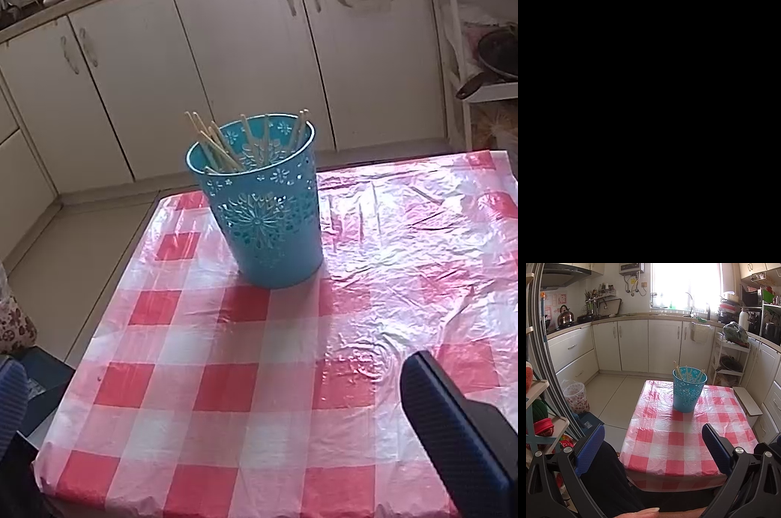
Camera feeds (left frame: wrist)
**Tell me if pixel (126, 18) is farther away than the plastic tablecloth at (425, 245). Answer yes or no.**
yes

**Is pixel (155, 369) nearer the camera than pixel (392, 426), or is it the reverse?**
It's pixel (392, 426).

**Find the depth of pixel (29, 152).**
It's 159.5 centimeters away.

**Depth reading at pixel (383, 195)?**
Estimated at 60.2 centimeters.

**I want to know how far pixel (244, 72) is from the camera.**
It's 132.9 centimeters away.

